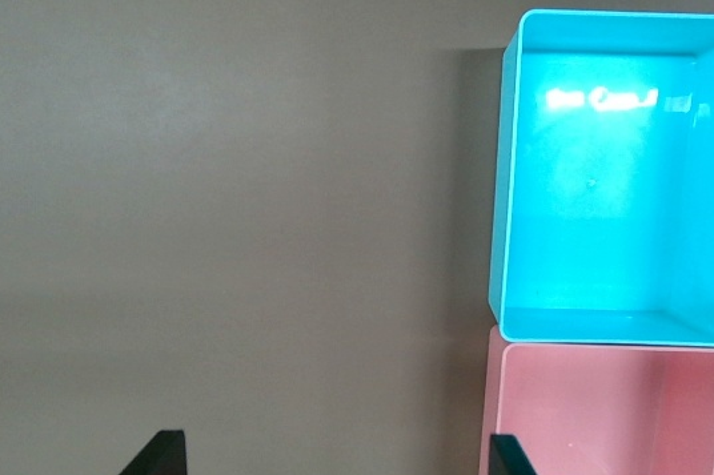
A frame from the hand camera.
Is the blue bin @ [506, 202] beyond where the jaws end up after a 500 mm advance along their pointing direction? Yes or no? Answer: no
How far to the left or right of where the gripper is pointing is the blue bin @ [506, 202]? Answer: 144 mm right
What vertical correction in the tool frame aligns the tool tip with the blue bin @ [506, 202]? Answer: 73 mm up
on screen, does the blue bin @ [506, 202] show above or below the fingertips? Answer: above
